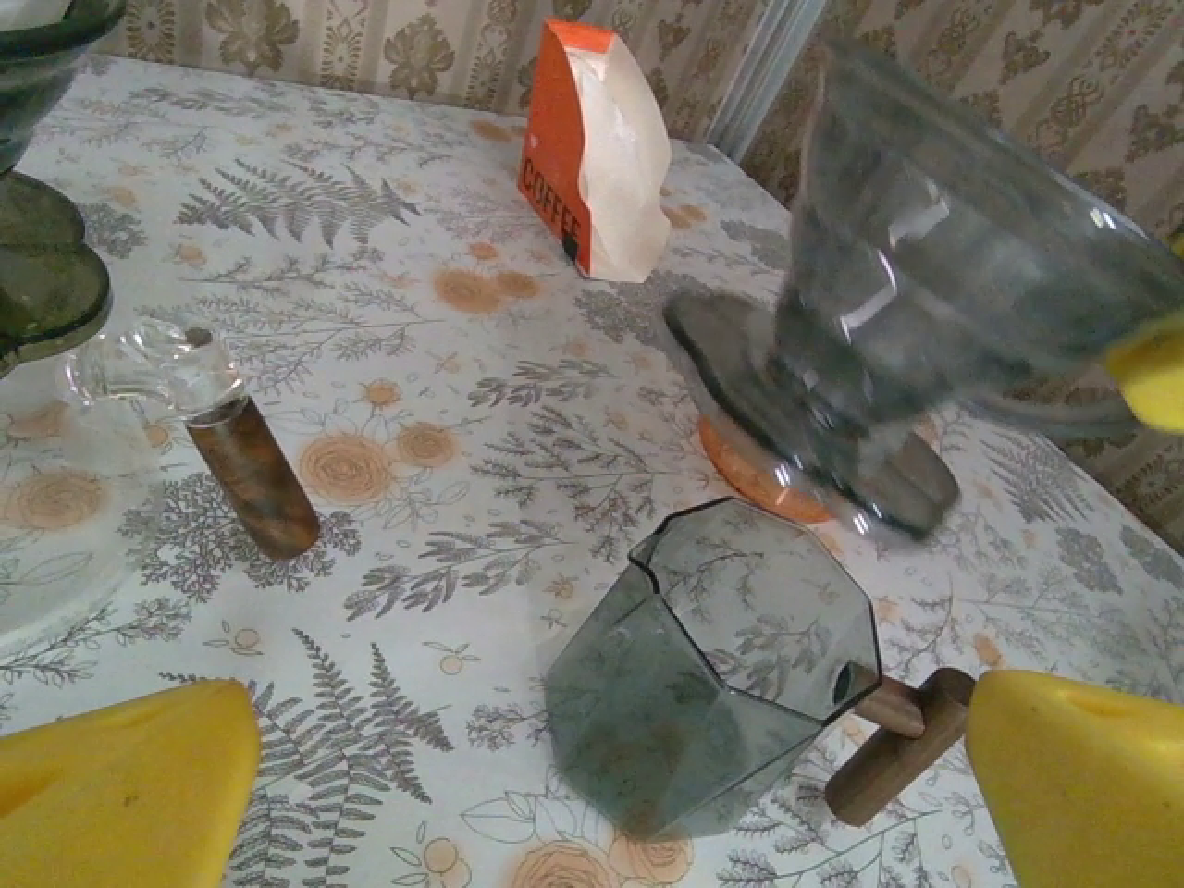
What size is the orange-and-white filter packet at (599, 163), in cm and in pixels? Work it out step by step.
Physical span ≈ 16.6 cm
Edges: (581, 273), (621, 37)
Apparent span = √((621 - 581)² + (273 - 37)²) = 239 px
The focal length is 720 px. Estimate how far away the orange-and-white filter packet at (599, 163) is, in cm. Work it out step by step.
Distance from the camera = focal length × physical span / apparent span = 720 × 16.6 / 239 = 50.0 cm
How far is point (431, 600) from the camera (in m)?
0.29
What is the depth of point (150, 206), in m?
0.40
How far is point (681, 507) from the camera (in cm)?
39.1
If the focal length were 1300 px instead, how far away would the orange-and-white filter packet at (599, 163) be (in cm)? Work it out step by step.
Distance from the camera = focal length × physical span / apparent span = 1300 × 16.6 / 239 = 90.3 cm
